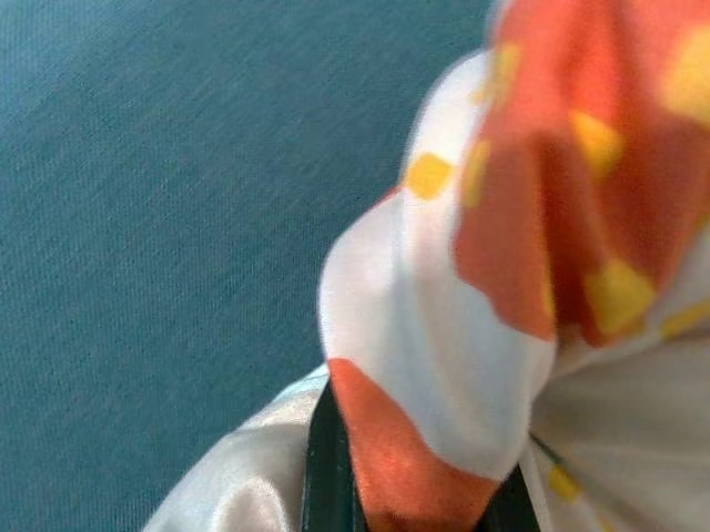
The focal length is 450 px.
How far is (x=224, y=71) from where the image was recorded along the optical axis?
151 millimetres

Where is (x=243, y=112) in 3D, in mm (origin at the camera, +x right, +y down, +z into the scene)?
(-38, -50, 151)

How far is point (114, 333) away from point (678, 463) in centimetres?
15.1

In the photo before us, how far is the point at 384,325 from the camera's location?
0.207 ft

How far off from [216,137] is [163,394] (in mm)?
86

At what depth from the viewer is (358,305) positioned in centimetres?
6.6

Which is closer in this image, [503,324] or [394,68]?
[503,324]

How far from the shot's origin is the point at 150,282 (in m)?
0.144

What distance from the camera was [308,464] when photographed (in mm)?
63

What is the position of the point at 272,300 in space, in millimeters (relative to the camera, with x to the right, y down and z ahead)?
(-28, 14, 151)

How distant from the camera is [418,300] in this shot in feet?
0.202

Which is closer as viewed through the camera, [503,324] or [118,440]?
[503,324]

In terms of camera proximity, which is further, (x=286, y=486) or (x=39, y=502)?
(x=39, y=502)

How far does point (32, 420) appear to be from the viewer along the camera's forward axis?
5.39 inches

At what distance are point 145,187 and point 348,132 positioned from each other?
71mm

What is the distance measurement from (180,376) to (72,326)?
0.119 ft

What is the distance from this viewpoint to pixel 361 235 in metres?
0.076

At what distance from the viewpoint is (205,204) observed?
147 millimetres

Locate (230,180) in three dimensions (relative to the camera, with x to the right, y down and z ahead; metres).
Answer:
(-0.042, -0.027, 0.149)

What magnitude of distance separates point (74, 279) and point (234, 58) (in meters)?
0.089

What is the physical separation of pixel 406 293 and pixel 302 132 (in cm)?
11.0
